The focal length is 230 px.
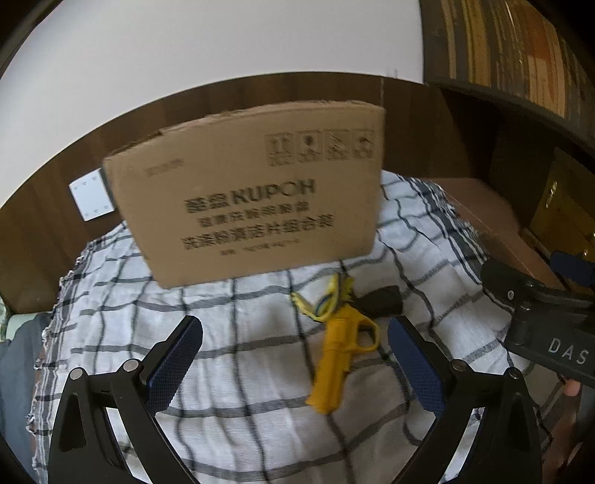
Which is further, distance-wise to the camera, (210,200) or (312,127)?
(210,200)

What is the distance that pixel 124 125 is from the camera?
24.4 cm

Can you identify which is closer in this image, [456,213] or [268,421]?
[268,421]

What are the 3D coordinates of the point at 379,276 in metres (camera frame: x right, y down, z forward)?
(0.082, 0.023, 0.211)

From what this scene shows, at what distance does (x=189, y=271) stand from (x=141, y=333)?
0.261 feet

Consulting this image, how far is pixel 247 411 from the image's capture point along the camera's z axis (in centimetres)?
13.1

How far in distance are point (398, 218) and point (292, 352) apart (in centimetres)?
21.7

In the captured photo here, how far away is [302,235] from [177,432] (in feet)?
0.641

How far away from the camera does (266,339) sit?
17.5 cm

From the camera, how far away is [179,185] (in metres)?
0.153

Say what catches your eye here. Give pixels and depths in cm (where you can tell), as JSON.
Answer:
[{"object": "brown cardboard box", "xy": [253, 201], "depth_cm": 17.3}, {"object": "white plate", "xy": [91, 199]}, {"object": "dark wooden panel", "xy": [409, 123], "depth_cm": 34.3}, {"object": "yellow cord", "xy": [327, 302]}, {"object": "yellow toy pistol", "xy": [337, 354], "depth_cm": 14.9}, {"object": "checked cloth", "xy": [238, 335], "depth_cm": 17.8}]

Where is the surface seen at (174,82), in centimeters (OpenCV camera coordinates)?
(-19.5, -27.7, 25.8)

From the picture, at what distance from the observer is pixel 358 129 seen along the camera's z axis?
0.484ft

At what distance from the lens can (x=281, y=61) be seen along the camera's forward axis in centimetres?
27.8

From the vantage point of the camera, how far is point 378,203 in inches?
7.58

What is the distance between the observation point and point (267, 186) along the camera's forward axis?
167 mm

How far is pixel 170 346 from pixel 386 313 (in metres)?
0.161

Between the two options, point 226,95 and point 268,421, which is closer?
point 268,421
